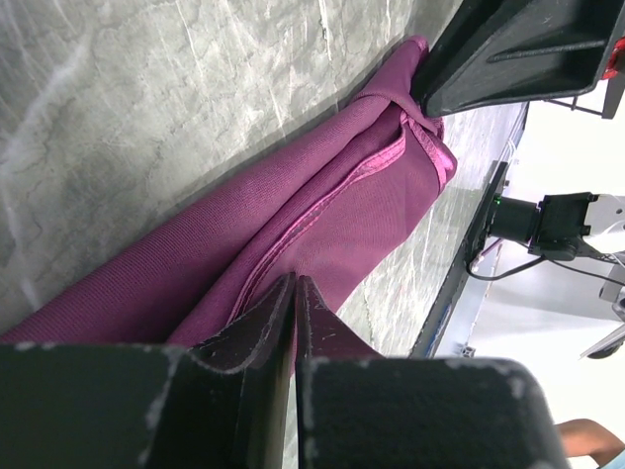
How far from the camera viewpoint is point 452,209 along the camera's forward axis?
1.318 ft

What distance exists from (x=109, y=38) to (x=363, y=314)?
209 mm

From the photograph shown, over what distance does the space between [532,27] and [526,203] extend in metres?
0.444

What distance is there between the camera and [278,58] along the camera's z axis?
0.399ft

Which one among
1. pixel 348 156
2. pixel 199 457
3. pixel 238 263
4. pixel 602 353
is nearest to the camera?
pixel 199 457

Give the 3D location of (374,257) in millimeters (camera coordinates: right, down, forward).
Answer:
(31, 12, 193)

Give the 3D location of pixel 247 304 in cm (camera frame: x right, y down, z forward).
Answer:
(-2.0, 2.2, 12.0)

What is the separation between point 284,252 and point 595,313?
1318mm

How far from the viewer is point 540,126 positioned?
0.759m

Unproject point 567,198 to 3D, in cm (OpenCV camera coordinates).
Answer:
(34.2, -4.8, 51.7)

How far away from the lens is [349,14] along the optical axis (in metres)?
0.149

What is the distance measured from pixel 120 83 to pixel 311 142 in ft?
0.222

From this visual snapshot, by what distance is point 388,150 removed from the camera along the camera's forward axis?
0.168 metres

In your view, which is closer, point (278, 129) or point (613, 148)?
point (278, 129)

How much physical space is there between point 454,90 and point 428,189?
53 mm

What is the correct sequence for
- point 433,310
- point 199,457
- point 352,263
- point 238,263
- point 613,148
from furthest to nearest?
point 613,148
point 433,310
point 352,263
point 238,263
point 199,457

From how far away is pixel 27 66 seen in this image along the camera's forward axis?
2.65 inches

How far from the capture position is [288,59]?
12.5 centimetres

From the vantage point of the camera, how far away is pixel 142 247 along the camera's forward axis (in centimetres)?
9.3

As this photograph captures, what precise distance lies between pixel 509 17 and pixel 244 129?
126mm

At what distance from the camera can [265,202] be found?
0.120 m

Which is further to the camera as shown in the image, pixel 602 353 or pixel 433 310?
pixel 602 353

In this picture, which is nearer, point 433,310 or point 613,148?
point 433,310
